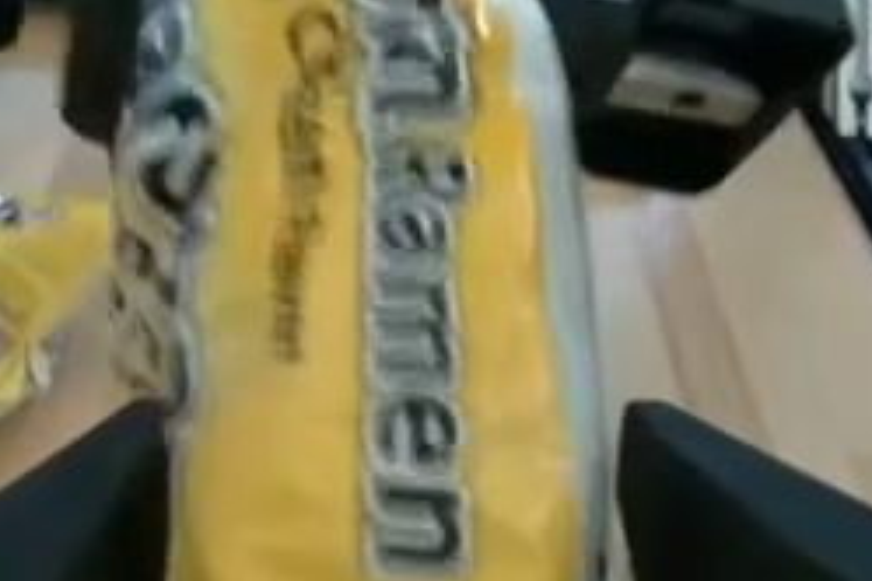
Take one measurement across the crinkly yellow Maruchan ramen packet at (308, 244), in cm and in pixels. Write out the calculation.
Real span ~ 4.5 cm
Opposite edges: (115, 264), (579, 217)
Span in pixels = sqrt((579 - 115)**2 + (264 - 217)**2) = 466 px
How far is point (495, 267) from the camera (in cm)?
9.3
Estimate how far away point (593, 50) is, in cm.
20.0
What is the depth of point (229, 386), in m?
0.092
